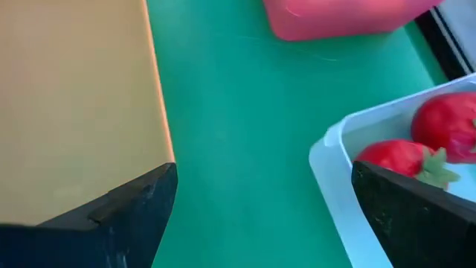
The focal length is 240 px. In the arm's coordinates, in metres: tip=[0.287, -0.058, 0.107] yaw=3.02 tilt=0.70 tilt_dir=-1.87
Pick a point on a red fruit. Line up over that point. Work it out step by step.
Red fruit: pixel (443, 123)
Where the gripper would land: (230, 193)
Offset right in the image ≈ 0.179 m
Offset up in the image ≈ 0.058 m
Image right, in the arm's axes = (cos(yaw), sin(yaw)) = (cos(3.02), sin(3.02)) = (-0.993, 0.121)
Image up, in the arm's axes = (-sin(yaw), cos(yaw)) = (-0.121, -0.993)
Move = offset right × image right + offset up × image up = 0.179 × (-0.993, 0.121) + 0.058 × (-0.121, -0.993) = (-0.185, -0.036) m
Goal = tip + move = (0.287, -0.058) + (-0.185, -0.036) = (0.102, -0.094) m
Length of the move = √((-0.185)² + (-0.036)²) = 0.188 m
Lined up already (within 0.02 m)? 0.188 ≥ 0.02, so no
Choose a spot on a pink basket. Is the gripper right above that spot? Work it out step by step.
Pink basket: pixel (305, 19)
Where the gripper would land: (230, 193)
Offset right in the image ≈ 0.063 m
Offset up in the image ≈ 0.156 m
Image right, in the arm's axes = (cos(yaw), sin(yaw)) = (cos(3.02), sin(3.02)) = (-0.993, 0.121)
Image up, in the arm's axes = (-sin(yaw), cos(yaw)) = (-0.121, -0.993)
Move = offset right × image right + offset up × image up = 0.063 × (-0.993, 0.121) + 0.156 × (-0.121, -0.993) = (-0.081, -0.147) m
Goal = tip + move = (0.287, -0.058) + (-0.081, -0.147) = (0.206, -0.205) m
Length of the move = √((-0.081)² + (-0.147)²) = 0.168 m
Lined up (within 0.02 m)? 0.168 ≥ 0.02, so no
